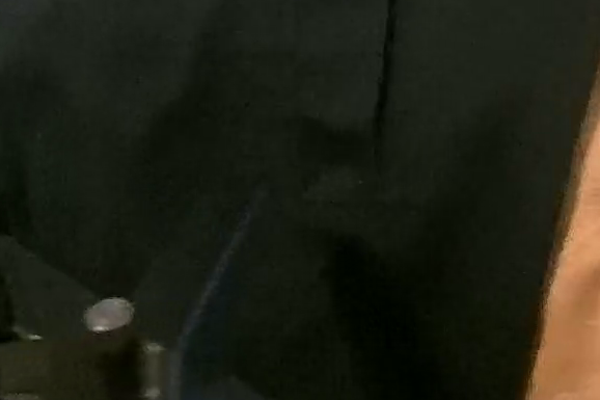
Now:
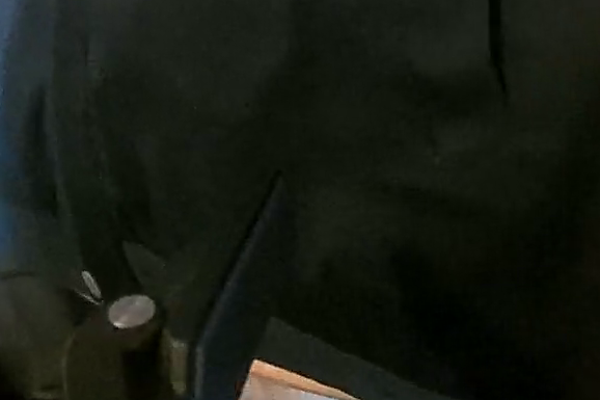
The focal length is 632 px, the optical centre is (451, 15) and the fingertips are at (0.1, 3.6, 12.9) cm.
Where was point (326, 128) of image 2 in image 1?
[215, 154]
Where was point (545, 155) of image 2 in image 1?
[416, 210]
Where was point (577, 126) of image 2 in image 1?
[449, 188]
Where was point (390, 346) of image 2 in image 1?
[261, 365]
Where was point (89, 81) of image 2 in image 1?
out of view
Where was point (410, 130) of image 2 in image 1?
[293, 169]
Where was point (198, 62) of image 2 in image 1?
[100, 71]
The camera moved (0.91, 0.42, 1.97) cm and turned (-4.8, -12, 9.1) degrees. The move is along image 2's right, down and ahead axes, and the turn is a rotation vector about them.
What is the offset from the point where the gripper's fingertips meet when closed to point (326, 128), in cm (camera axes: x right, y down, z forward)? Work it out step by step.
Same point in image 1: (215, 154)
Lens distortion: too large to triangulate
Depth by eye ~ 14.9 cm
Right of the camera = (x - centre x) * depth / focal length = (326 - 451) * 14.9 / 632 = -2.9 cm
Down from the camera = (y - centre y) * depth / focal length = (128 - 15) * 14.9 / 632 = 2.7 cm
Offset = (right, down, depth) - fingertips = (-2.9, 2.7, 14.9) - (0.1, 3.6, 12.9) = (-3.0, -0.9, 2.0) cm
Between the fingers? no
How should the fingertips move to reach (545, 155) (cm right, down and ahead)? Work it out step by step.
Same point in image 1: (416, 210)
Lens distortion: too large to triangulate
Depth by eye ~ 11.5 cm
Right of the camera = (x - centre x) * depth / focal length = (545 - 451) * 11.5 / 632 = 1.7 cm
Down from the camera = (y - centre y) * depth / focal length = (155 - 15) * 11.5 / 632 = 2.5 cm
Offset = (right, down, depth) - fingertips = (1.7, 2.5, 11.5) - (0.1, 3.6, 12.9) = (1.6, -1.1, -1.4) cm
Between the fingers? maybe
